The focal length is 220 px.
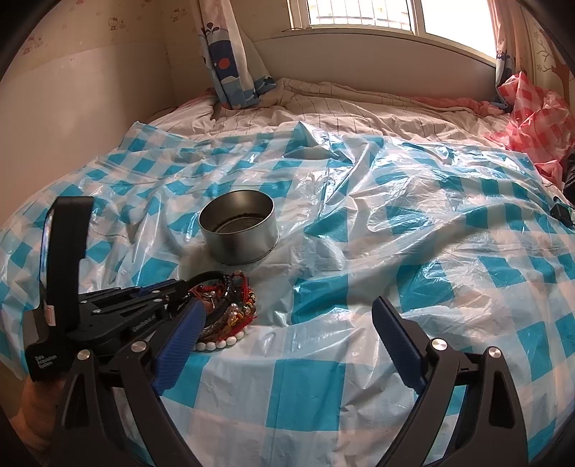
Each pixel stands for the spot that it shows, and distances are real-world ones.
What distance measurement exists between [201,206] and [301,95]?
84.6 centimetres

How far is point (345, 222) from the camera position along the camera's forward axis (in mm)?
281

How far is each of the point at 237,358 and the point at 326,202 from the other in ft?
0.80

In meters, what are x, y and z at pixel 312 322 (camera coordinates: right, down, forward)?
(0.021, 0.072, 0.188)

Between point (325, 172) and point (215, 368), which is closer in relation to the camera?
point (215, 368)

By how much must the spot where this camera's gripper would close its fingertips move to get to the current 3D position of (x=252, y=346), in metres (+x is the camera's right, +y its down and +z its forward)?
(-0.033, 0.056, 0.047)

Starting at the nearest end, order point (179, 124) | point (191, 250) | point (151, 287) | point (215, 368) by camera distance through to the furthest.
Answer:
1. point (215, 368)
2. point (151, 287)
3. point (191, 250)
4. point (179, 124)

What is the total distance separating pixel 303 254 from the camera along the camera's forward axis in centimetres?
24.5

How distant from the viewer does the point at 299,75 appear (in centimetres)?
86.5

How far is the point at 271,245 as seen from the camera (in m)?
0.27

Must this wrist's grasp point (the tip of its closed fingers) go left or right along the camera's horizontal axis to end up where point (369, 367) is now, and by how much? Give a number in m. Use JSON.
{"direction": "right", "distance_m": 0.060}

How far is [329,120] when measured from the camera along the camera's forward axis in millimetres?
602

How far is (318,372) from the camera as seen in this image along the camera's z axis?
0.14 m

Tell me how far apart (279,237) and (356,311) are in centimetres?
14.5

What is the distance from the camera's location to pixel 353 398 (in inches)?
4.92

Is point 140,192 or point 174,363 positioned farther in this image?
point 140,192

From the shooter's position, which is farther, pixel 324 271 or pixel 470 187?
pixel 470 187

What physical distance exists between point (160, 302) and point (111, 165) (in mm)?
620

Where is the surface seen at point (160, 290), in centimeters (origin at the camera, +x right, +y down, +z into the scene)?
(-11.8, 4.5, 17.6)

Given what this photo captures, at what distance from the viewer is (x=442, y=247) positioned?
0.700 feet

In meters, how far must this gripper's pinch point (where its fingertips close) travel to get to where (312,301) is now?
0.08

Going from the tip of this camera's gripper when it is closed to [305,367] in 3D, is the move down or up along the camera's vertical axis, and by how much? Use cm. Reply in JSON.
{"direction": "down", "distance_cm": 5.5}

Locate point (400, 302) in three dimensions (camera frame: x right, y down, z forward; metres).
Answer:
(0.108, 0.059, 0.189)

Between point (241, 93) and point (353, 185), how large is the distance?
794 mm

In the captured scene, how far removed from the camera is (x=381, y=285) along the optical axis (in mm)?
204

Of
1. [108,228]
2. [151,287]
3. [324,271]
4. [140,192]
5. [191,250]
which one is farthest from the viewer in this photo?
[140,192]

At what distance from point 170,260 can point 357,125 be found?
62.4 centimetres
